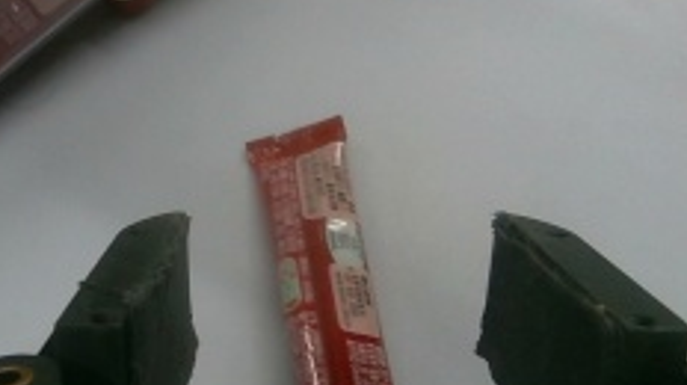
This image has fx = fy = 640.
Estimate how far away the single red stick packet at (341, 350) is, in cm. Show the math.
Physical span: about 1.9 cm
Opposite edges: (294, 360), (382, 343)
Span in the image = sqrt((382 - 294)^2 + (360 - 343)^2) = 90 px
Distance = focal length * physical span / span in the image = 640 * 1.9 / 90 = 13.5 cm
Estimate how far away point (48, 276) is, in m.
0.146
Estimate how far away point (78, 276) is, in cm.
14.7
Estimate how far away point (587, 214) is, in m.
0.181
